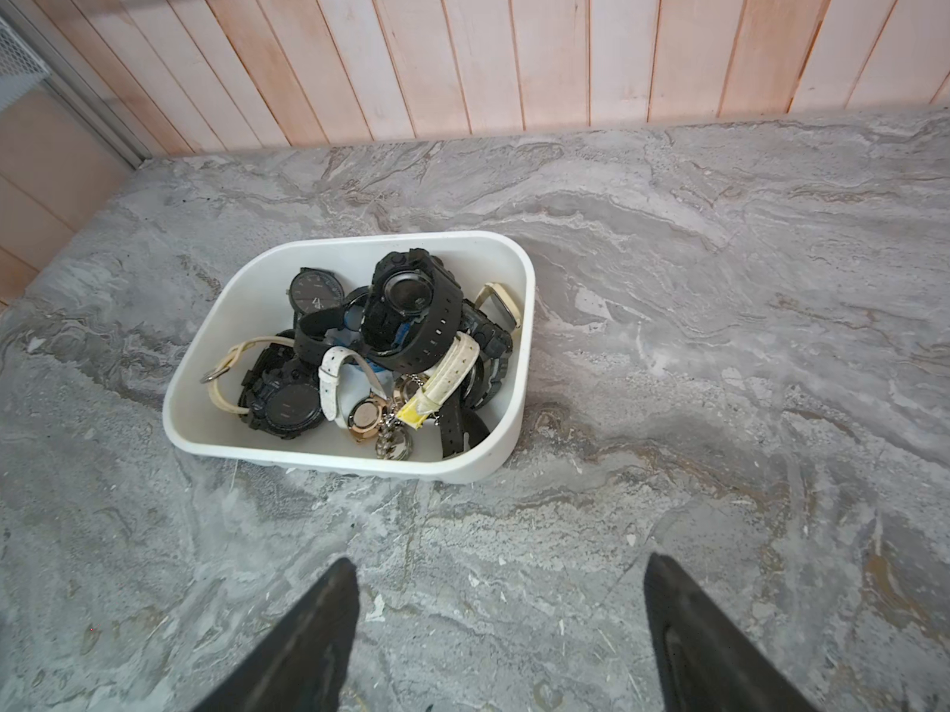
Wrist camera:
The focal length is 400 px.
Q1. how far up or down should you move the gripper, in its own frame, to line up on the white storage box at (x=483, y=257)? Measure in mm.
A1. Up 14 mm.

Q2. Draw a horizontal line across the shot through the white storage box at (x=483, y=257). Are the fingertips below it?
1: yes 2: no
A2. 1: yes

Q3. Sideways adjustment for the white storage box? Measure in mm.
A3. Left 19 mm.

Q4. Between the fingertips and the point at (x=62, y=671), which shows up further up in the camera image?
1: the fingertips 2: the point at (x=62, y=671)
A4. 1: the fingertips

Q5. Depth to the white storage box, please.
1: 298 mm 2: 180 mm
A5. 1: 298 mm

